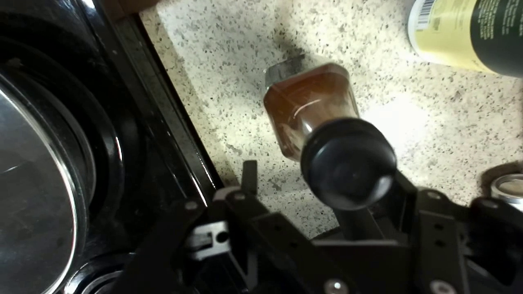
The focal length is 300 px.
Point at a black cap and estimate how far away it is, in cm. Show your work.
Position in the image: (347, 153)
Edge pixels: (320, 125), (375, 202)
Size in pixels = √((375 - 320)² + (202 - 125)²) = 95 px
Actual size ≈ 4.2 cm
Distance from the camera = focal length · actual size / size in pixels = 300 · 4.2 / 95 = 13.3 cm
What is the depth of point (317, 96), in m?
0.183
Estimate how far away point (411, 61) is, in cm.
32.1
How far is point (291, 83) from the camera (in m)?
0.199
